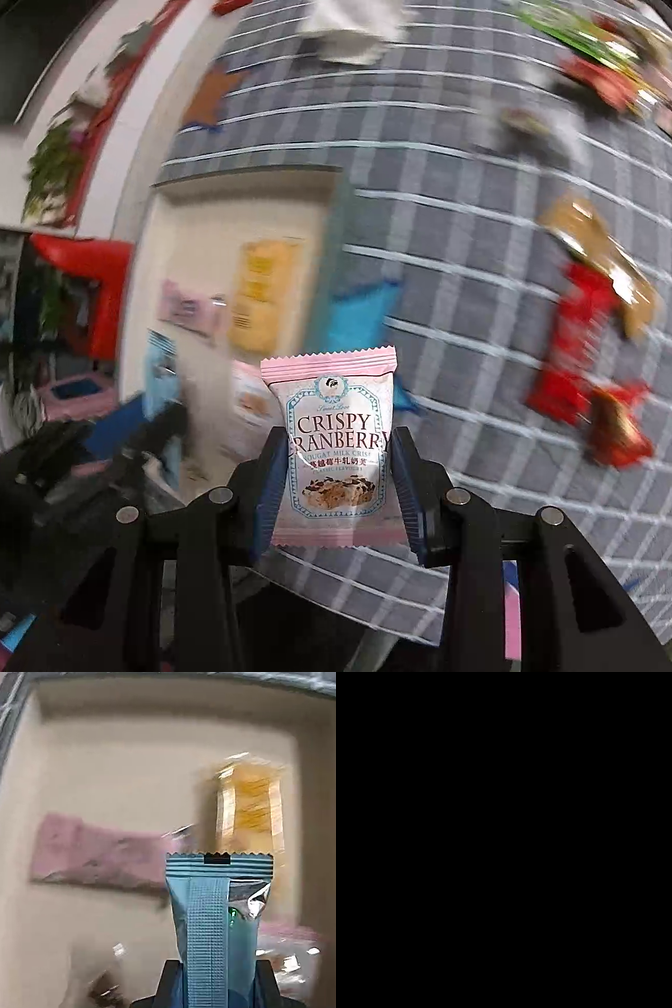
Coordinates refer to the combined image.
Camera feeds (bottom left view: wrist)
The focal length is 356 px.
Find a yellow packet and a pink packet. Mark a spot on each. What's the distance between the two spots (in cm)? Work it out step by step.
Yellow packet: at (251, 810), depth ≈ 19.0 cm
Pink packet: at (92, 856), depth ≈ 18.7 cm
Offset in the image plane ≈ 9.0 cm
Depth offset = 19.0 - 18.7 = 0.3 cm
Total distance = sqrt(offset in the image plane^2 + depth offset^2) = sqrt(9.0^2 + 0.3^2) = 9.0 cm
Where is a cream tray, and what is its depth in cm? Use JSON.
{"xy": [121, 743], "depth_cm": 20.5}
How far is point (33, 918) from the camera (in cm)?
18.5
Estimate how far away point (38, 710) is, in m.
0.195
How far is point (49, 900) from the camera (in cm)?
18.7
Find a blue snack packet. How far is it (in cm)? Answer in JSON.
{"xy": [219, 951], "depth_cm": 11.7}
